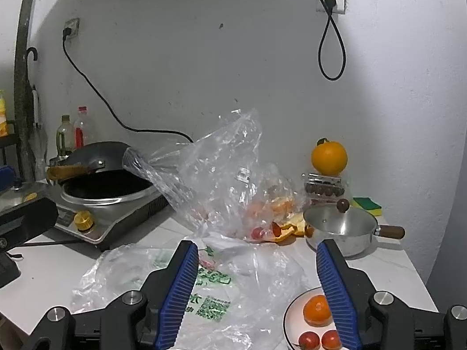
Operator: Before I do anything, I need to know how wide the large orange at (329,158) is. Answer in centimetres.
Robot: roughly 9.7 cm
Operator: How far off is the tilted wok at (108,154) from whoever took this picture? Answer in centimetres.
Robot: It's roughly 65.9 cm from the lens.
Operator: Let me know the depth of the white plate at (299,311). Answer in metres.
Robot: It's roughly 0.359 m from the lens.
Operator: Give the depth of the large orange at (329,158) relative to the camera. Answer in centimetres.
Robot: Roughly 67.3 cm.
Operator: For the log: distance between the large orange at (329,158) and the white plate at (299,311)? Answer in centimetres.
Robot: I get 41.3 cm.
